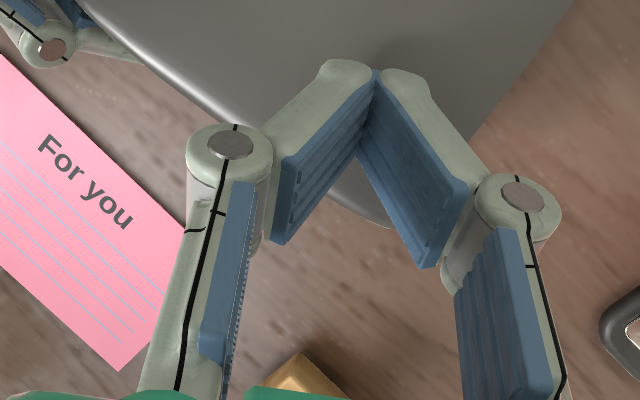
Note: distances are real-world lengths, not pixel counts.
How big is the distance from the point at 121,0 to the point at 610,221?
0.566 feet

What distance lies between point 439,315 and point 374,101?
0.12m

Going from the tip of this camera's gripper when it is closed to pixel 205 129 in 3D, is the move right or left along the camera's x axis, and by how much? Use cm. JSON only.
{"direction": "left", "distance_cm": 3.0}

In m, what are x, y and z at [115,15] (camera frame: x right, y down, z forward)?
(-0.053, -0.047, 0.139)

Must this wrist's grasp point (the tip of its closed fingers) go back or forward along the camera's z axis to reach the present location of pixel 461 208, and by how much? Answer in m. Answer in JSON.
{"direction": "back", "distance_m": 0.026}

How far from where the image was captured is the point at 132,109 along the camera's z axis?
8.17 inches

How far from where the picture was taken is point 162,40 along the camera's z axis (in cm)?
13.9

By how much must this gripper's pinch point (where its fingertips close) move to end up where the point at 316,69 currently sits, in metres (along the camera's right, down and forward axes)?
(-0.011, -0.016, 0.010)

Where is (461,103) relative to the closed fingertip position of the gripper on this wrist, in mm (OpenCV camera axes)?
(25, -7, 8)

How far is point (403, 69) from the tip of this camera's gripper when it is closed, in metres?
0.02

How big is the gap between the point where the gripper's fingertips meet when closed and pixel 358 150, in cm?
0.7

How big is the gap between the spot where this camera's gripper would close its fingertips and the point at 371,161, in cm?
0.8

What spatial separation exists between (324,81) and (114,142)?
12.7 centimetres

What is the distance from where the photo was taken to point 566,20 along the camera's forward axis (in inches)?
6.87

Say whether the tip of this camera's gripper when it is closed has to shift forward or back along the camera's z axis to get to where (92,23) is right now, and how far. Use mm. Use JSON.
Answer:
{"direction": "forward", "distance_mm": 28}

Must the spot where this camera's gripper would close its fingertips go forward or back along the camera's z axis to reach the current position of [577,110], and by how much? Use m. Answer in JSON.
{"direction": "forward", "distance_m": 0.056}

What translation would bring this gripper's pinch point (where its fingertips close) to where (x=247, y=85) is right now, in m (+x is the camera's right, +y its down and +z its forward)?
(-0.029, -0.012, 0.013)

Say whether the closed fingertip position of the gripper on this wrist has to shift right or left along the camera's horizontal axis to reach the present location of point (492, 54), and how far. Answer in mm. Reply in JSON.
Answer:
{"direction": "right", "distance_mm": 32}

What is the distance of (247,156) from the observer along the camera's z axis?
9.1 cm

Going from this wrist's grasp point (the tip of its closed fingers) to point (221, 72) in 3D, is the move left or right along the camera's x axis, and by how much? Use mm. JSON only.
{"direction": "left", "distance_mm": 36}
